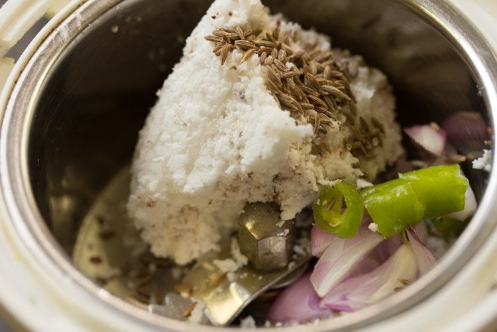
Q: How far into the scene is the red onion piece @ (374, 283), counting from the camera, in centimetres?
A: It's about 15.8 centimetres away.
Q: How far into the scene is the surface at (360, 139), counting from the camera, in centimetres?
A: It's about 17.1 centimetres away.
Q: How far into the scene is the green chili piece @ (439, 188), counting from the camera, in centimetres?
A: It's about 15.8 centimetres away.
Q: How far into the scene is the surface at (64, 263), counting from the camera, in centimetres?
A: It's about 13.9 centimetres away.
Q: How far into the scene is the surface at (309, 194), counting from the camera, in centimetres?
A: It's about 16.1 centimetres away.
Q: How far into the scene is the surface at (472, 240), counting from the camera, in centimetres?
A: It's about 13.9 centimetres away.
